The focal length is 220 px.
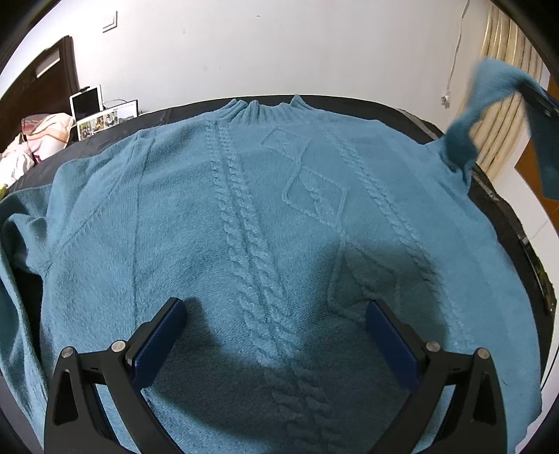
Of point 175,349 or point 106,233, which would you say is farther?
point 106,233

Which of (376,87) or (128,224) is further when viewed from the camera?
(376,87)

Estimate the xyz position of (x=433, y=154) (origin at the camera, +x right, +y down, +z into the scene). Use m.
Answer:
(0.233, -0.124, 0.236)

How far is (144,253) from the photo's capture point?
0.121 metres

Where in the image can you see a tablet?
(87, 104)

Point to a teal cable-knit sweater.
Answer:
(265, 223)

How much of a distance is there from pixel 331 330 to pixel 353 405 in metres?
0.046

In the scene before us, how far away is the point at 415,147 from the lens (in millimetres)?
241

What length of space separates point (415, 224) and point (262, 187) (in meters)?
0.135

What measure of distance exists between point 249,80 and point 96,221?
31.54 inches

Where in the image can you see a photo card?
[104, 120]

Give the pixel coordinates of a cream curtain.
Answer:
(498, 132)

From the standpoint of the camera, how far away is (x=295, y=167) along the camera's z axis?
0.184m

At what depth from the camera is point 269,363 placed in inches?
3.64

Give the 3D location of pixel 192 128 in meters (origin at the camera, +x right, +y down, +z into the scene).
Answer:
(-0.095, -0.126, 0.211)

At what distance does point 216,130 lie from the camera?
21.6cm

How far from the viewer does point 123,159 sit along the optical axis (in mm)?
173

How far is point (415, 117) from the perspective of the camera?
0.409m

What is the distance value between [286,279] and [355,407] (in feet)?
0.274

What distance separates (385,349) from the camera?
0.259 ft

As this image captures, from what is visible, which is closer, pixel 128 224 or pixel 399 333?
pixel 399 333
